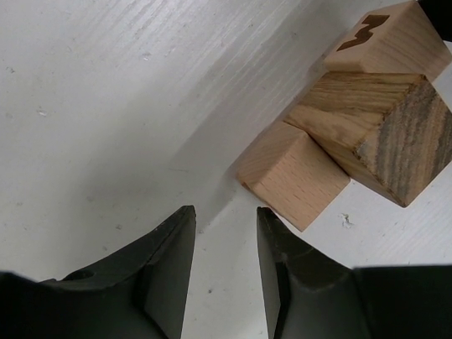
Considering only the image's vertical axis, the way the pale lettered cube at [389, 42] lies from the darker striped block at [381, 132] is up.
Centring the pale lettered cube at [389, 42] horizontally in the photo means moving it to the left.
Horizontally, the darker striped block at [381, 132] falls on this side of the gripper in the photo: right
